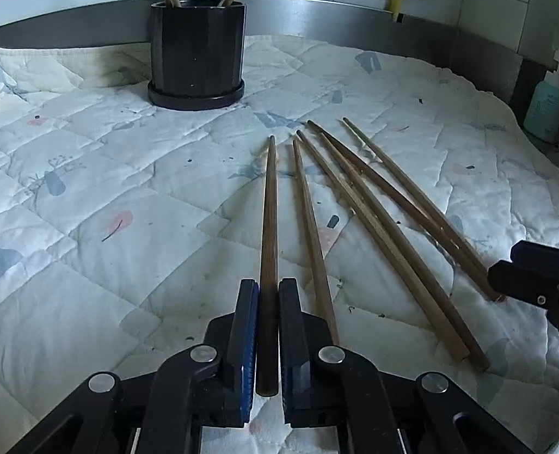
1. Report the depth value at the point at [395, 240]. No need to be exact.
206 millimetres
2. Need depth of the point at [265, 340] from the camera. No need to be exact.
108 millimetres
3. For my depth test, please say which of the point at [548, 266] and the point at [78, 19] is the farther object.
the point at [78, 19]
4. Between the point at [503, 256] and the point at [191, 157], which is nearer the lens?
the point at [503, 256]
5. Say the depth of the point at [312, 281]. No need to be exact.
178 millimetres
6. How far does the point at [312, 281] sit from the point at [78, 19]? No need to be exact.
420 millimetres
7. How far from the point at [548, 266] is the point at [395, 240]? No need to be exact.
100 millimetres
